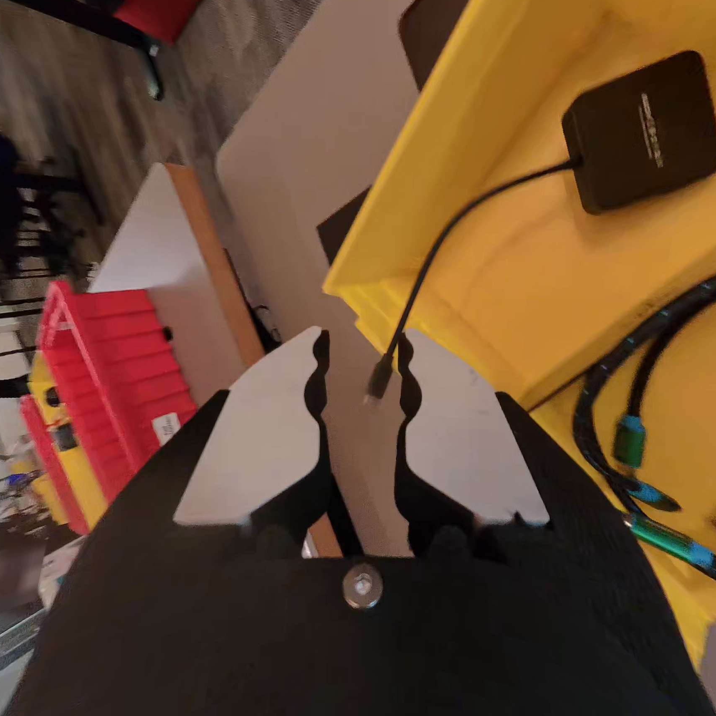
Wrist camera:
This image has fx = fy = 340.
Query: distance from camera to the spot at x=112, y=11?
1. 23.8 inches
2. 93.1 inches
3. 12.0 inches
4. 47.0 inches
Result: 4
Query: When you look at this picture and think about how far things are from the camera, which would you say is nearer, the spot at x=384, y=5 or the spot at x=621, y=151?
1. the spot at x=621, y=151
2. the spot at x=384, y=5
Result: 1
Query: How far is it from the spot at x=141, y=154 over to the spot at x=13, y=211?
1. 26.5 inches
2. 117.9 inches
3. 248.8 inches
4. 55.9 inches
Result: 4
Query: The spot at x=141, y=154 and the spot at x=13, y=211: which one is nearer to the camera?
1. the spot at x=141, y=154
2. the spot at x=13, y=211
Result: 1
